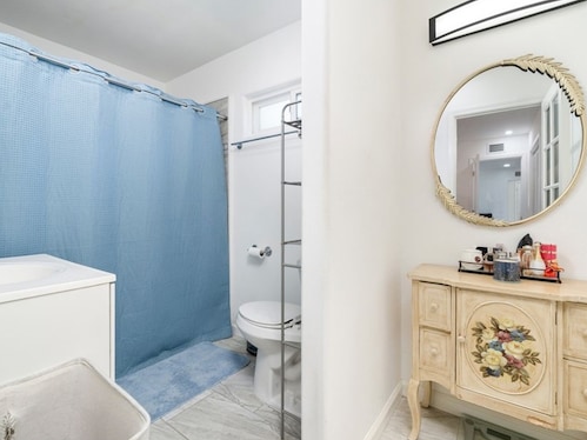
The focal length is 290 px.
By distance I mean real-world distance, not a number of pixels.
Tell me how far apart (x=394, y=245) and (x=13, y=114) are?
215 centimetres

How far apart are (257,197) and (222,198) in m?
0.36

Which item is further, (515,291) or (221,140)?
(221,140)

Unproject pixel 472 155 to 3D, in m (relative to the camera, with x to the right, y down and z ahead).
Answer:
(0.92, -0.33, 1.48)

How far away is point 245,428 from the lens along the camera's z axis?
141 centimetres

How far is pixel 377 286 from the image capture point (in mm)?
1368

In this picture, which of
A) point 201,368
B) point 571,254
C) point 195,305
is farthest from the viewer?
point 195,305

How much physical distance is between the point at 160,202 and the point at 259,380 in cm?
145

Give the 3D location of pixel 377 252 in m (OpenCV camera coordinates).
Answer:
(0.40, 0.16, 1.37)

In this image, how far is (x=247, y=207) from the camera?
249cm

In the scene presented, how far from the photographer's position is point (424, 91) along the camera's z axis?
1.63m

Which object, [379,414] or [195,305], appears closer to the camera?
[379,414]

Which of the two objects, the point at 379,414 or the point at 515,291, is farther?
the point at 379,414

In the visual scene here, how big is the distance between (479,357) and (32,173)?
2416 millimetres

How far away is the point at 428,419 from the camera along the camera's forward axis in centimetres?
147

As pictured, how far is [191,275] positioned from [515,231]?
2202mm

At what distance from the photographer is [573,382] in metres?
1.01

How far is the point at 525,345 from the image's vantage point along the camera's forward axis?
1088mm

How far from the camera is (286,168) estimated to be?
86.7 inches

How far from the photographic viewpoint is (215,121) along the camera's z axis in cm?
253

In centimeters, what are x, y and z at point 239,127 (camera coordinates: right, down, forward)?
(-46, -78, 248)

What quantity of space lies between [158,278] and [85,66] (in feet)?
4.75

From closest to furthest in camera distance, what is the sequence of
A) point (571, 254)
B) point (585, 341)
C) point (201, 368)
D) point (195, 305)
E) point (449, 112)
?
point (585, 341) < point (571, 254) < point (449, 112) < point (201, 368) < point (195, 305)
